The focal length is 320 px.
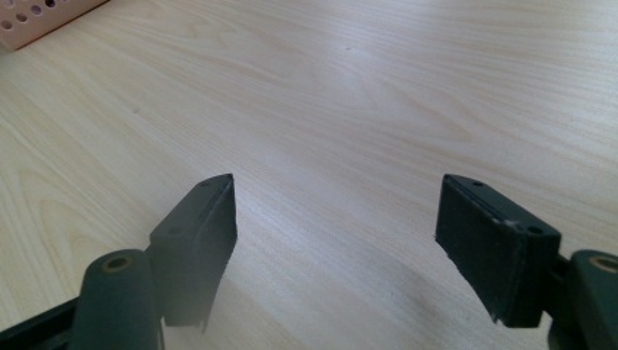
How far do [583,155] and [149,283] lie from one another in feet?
0.63

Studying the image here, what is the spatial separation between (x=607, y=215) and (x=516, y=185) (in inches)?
1.37

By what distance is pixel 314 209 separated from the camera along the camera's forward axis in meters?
0.16

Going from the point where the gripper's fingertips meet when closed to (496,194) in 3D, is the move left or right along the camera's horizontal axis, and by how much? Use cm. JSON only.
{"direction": "right", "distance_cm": 4.1}

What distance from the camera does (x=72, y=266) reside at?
160 millimetres

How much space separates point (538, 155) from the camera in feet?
0.52

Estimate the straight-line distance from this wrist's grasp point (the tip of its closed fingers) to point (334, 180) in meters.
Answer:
0.06

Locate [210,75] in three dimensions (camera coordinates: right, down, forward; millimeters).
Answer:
(-75, -76, 241)

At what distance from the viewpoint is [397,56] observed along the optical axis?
22.0cm

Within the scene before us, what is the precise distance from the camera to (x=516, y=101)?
180 millimetres

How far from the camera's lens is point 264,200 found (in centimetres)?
16.6

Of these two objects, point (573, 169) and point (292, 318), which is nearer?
point (292, 318)

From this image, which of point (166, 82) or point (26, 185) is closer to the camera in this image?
point (26, 185)

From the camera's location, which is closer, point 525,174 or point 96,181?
point 525,174

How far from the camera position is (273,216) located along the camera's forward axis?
0.16 metres

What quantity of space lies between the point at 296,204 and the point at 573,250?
12.0cm

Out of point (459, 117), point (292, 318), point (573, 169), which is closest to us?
point (292, 318)

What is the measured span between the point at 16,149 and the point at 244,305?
21.4cm

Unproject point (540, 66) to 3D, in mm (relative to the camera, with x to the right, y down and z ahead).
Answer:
(143, -67, 193)

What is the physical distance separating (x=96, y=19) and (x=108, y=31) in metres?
0.04

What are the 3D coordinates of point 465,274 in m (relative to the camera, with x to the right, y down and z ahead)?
(0.043, 0.027, 0.086)

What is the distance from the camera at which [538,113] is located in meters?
0.17

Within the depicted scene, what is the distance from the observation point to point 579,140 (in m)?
0.16

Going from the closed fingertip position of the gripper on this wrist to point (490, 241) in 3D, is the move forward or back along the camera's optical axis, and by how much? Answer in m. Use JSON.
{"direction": "back", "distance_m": 0.038}

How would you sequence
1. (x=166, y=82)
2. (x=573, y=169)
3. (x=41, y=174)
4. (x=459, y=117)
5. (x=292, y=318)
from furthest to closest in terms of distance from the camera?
1. (x=166, y=82)
2. (x=41, y=174)
3. (x=459, y=117)
4. (x=573, y=169)
5. (x=292, y=318)

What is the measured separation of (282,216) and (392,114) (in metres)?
0.09

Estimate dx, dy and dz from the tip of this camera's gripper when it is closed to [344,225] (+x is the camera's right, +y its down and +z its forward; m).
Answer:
(0.008, 0.018, 0.038)
